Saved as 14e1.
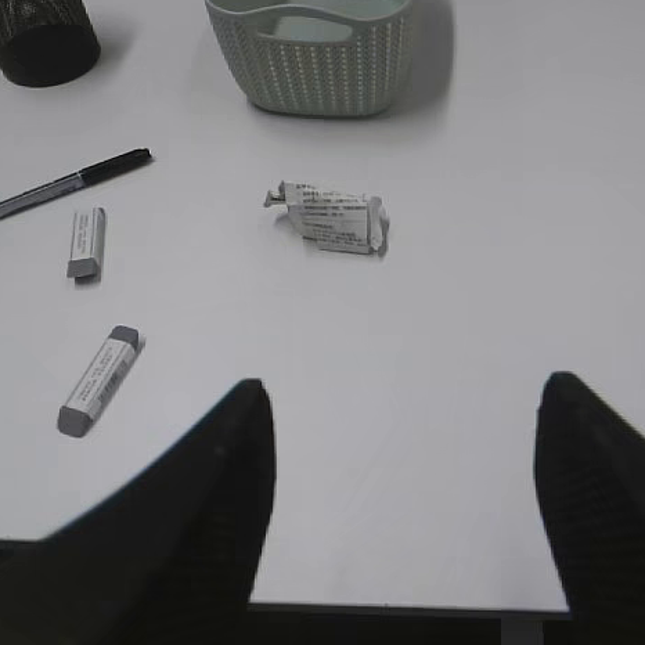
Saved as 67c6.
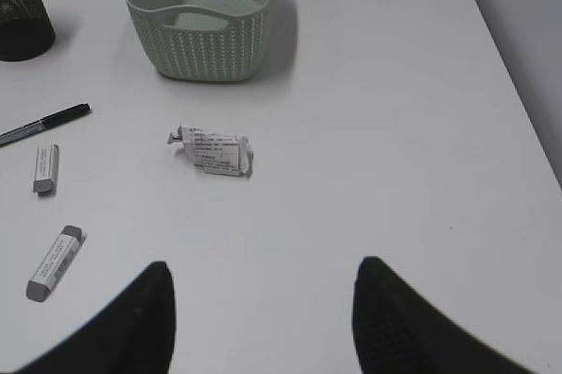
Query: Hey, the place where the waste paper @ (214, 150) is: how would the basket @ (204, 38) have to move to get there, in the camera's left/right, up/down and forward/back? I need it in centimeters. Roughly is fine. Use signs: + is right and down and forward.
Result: +2, +12, -4
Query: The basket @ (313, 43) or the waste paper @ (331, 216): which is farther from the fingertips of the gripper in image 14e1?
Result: basket
